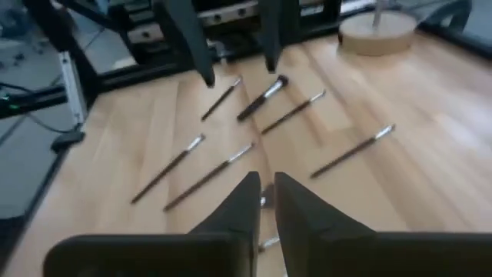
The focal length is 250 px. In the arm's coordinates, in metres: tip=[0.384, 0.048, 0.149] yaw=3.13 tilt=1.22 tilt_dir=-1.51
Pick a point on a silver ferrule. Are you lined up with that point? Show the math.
Silver ferrule: at (250, 146)
Spot straight below the gripper: below the picture
Offset right in the picture ≈ -0.032 m
Offset up in the picture ≈ 0.194 m
Picture right, in the arm's axes = (cos(yaw), sin(yaw)) = (cos(3.13), sin(3.13)) = (-1.000, 0.012)
Picture up, in the arm's axes = (-sin(yaw), cos(yaw)) = (-0.012, -1.000)
Move = offset right * picture right + offset up * picture up = -0.032 * (-1.000, 0.012) + 0.194 * (-0.012, -1.000) = (0.030, -0.194) m
Goal = tip + move = (0.384, 0.048) + (0.030, -0.194) = (0.414, -0.146) m
Length of the move = sqrt(0.030^2 + (-0.194)^2) = 0.196 m
Lined up (within 0.02 m)? 0.196 >= 0.02, so no
